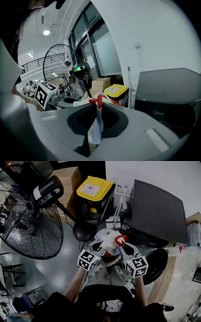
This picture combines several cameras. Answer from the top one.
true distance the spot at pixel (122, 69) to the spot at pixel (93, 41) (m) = 1.61
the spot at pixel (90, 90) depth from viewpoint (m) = 1.37
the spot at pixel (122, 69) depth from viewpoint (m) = 0.85
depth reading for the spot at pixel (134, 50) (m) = 0.59
